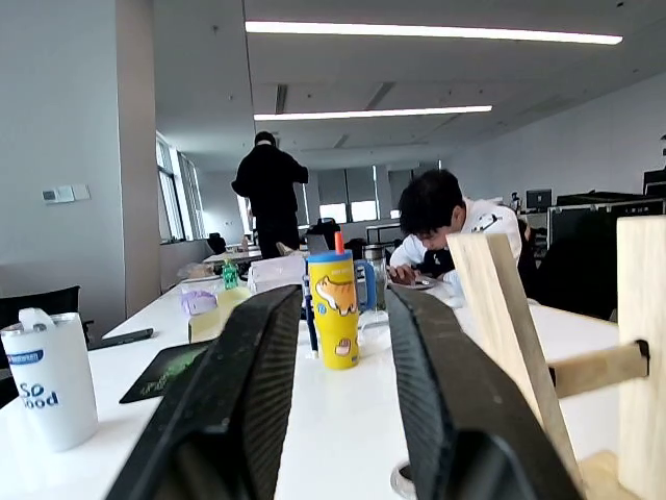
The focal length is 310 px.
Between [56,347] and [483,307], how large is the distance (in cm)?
52.5

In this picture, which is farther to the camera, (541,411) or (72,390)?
(72,390)

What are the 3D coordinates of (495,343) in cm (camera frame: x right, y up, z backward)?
(10.5, -4.7, -21.4)

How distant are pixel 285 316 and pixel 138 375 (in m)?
0.720

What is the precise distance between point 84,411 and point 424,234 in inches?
36.73

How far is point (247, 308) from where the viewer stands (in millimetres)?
78

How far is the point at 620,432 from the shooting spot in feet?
0.847

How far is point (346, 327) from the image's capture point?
0.564m

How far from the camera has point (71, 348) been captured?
17.27 inches

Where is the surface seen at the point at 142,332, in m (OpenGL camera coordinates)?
(-0.580, -0.175, -0.925)

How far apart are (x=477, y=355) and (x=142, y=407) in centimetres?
61.6

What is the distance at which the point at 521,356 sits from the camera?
0.645 feet

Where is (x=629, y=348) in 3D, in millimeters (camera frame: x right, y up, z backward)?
(222, -58, -241)

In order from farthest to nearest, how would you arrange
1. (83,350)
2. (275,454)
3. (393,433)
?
(83,350), (393,433), (275,454)

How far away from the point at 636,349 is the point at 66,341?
63.5 centimetres

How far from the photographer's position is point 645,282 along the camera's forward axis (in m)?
0.248

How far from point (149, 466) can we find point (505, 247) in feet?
0.663

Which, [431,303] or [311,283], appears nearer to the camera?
[431,303]

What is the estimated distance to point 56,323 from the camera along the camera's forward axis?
0.442 metres

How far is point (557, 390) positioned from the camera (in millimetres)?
220

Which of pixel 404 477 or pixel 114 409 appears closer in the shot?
pixel 404 477

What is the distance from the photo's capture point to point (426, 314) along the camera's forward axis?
0.073 meters

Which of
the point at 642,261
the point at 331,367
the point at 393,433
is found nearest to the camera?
the point at 642,261
